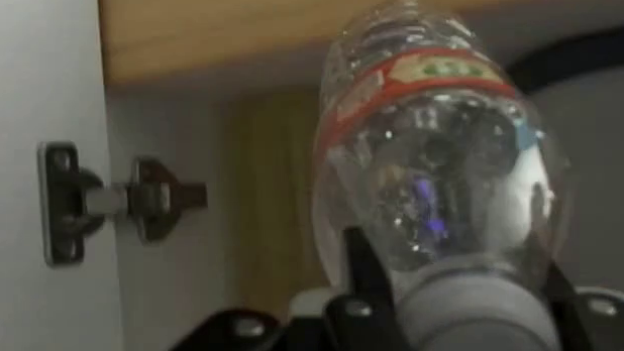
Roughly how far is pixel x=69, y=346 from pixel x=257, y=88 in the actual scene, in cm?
Looks like 17.9 cm.
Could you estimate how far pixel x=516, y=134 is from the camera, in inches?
Looks like 6.5 in.
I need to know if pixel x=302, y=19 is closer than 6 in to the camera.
Nope.
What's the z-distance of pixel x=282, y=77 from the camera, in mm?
The camera is 414 mm from pixel x=282, y=77.
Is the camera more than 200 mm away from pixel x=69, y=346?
Yep.
